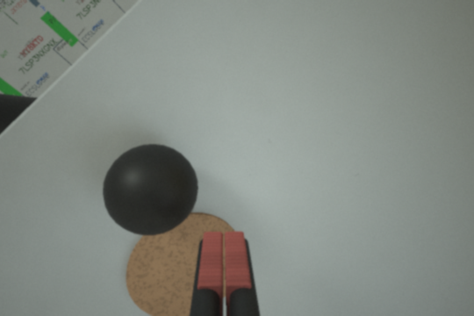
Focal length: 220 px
**Question:** fingertips to the coaster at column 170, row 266 under 7 centimeters? (yes/no)
**Answer:** No.

**Question:** fingertips to the ball under 8.3 centimeters? (yes/no)
**Answer:** Yes.

**Question:** fingertips to point column 356, row 116 under 30 centimeters? (yes/no)
**Answer:** Yes.

**Question:** fingertips to point column 386, row 306 under 10 centimeters? (yes/no)
**Answer:** No.

**Question:** fingertips to point column 23, row 129 under 6 centimeters? (yes/no)
**Answer:** No.

